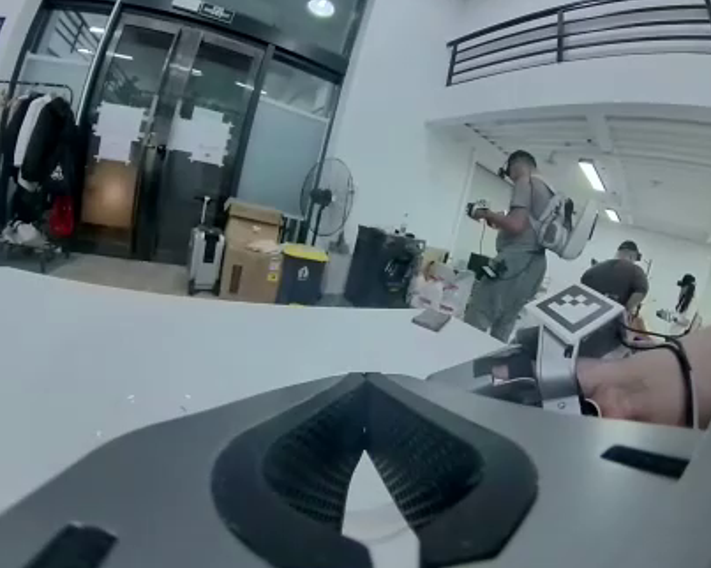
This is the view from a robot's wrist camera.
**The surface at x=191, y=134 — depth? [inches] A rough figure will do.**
The depth is 85 inches.

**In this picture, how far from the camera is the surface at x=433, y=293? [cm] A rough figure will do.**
I'd say 324 centimetres.

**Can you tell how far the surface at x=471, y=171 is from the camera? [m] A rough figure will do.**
Around 3.71 metres.

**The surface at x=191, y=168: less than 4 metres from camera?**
Yes.

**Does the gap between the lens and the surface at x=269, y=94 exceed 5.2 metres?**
No.

